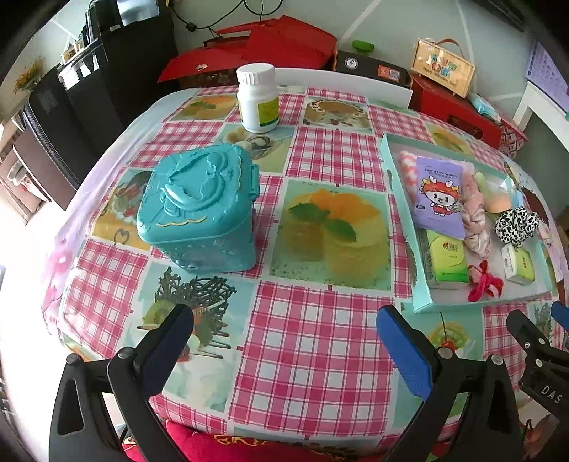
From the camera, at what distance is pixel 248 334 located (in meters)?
0.16

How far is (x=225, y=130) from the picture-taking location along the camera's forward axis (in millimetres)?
297

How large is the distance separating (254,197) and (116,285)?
7.13 inches

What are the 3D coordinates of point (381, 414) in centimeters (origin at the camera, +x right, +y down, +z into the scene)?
(7.6, 13.2, 11.8)

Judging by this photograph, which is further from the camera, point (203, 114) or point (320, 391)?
point (203, 114)

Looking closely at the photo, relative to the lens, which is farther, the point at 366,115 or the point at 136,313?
the point at 366,115

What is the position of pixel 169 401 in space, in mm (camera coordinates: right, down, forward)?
(-93, 128, 125)

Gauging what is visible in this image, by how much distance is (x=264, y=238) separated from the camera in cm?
20.5

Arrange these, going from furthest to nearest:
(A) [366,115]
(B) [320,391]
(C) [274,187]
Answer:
1. (A) [366,115]
2. (C) [274,187]
3. (B) [320,391]

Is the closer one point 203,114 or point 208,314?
point 208,314

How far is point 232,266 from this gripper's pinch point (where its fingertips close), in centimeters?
5.8

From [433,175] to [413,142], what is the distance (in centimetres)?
8.9

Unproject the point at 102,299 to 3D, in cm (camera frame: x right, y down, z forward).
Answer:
(-19.4, 5.9, 16.9)

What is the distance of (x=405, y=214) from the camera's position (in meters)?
0.19

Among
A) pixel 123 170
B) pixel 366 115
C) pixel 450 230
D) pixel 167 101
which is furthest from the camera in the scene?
pixel 167 101

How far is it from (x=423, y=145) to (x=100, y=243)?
452 mm

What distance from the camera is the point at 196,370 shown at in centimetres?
14.2

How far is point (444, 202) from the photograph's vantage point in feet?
0.55

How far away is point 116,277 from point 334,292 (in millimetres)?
222

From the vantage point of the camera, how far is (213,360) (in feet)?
0.48

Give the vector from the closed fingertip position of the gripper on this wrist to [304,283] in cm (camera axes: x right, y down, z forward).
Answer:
(1.8, -0.1, 5.2)

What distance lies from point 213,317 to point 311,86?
50.6 cm

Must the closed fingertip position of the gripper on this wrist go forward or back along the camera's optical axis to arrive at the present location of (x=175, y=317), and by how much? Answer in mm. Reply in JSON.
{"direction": "back", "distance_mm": 45}

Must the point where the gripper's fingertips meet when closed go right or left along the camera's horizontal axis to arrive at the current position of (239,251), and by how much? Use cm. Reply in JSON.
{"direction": "left", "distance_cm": 3.0}

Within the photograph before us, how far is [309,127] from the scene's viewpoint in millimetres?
297

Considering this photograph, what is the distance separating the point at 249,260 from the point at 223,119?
10.76 inches

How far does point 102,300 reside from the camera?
169 mm
